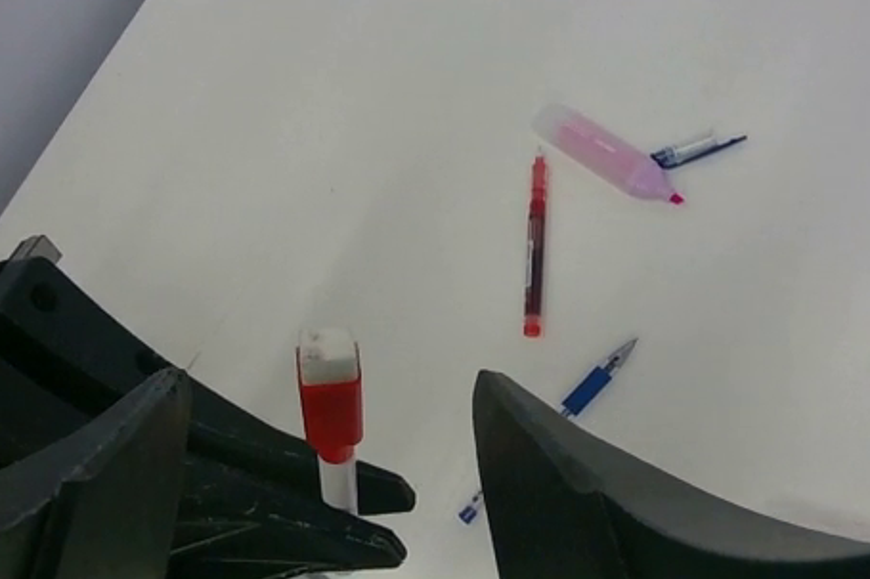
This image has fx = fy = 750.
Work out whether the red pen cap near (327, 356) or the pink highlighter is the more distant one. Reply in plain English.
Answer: The pink highlighter is deeper.
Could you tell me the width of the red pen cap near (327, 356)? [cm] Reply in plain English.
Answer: 1.2 centimetres
